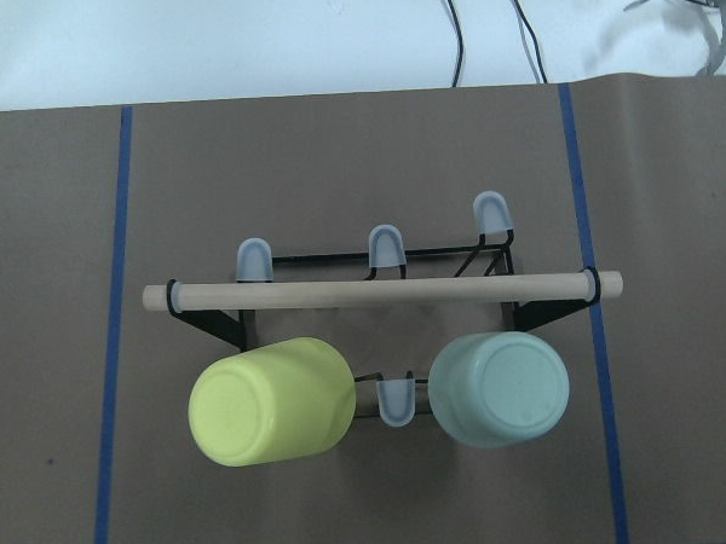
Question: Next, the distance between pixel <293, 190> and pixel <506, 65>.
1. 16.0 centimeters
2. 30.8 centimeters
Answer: 2.

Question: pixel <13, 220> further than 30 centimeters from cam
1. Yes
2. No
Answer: 1.

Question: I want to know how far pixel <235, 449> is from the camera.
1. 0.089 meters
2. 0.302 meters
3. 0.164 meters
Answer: 2.

